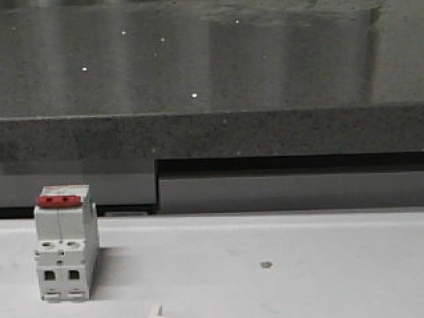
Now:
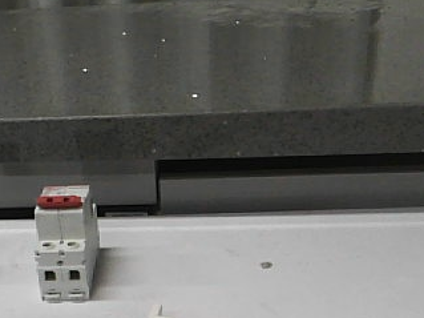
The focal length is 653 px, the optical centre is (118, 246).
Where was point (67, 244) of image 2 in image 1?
[66, 243]
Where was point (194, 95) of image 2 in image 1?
[194, 94]
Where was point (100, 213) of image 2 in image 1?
[100, 213]
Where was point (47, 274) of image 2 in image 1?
[46, 274]
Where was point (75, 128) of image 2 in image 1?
[74, 127]
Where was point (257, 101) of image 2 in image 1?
[257, 101]
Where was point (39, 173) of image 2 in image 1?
[38, 173]
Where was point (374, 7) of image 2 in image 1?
[373, 6]
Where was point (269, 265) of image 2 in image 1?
[269, 265]
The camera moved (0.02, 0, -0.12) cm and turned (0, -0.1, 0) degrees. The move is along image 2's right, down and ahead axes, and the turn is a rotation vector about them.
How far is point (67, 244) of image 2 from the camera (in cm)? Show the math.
Same point in image 1: (66, 243)
Lens distortion: small
Without the rotation = (66, 243) rotated by (0, 0.1, 0) degrees = (67, 243)
Disparity in y = 243 - 244 = -1 px, too small to triangulate
Depth by eye ≈ 45.6 cm
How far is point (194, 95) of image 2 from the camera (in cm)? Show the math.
Same point in image 1: (194, 94)
Lens distortion: small
Without the rotation = (194, 94) rotated by (0, 0.1, 0) degrees = (195, 94)
Disparity in x = 195 - 194 = 1 px, too small to triangulate
Depth by eye ≈ 57.2 cm
